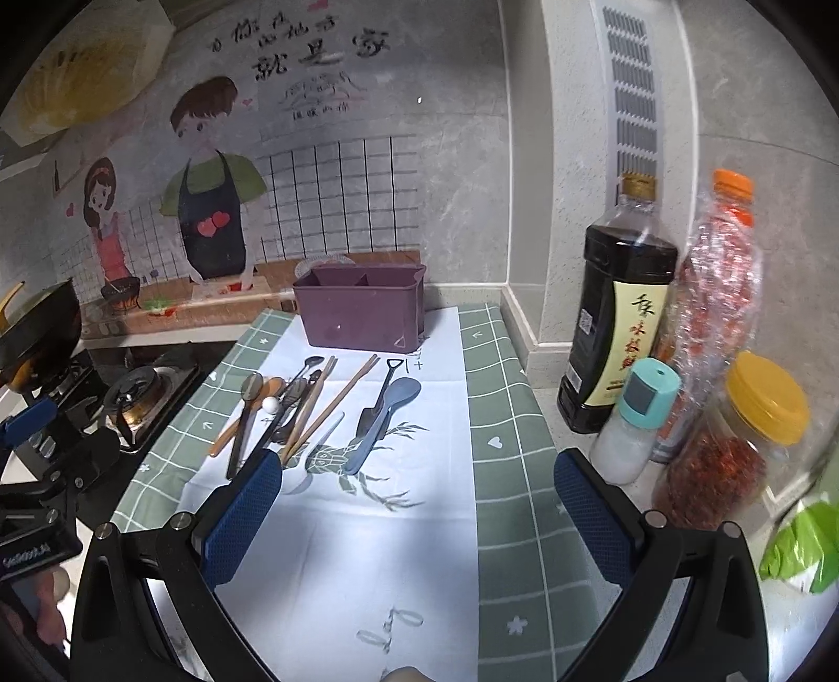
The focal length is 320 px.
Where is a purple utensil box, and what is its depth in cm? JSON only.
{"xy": [368, 306], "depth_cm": 43.2}
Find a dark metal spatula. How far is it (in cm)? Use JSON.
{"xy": [368, 415], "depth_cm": 36.1}
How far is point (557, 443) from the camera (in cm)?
31.3
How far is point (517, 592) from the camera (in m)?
0.179
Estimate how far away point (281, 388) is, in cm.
40.4
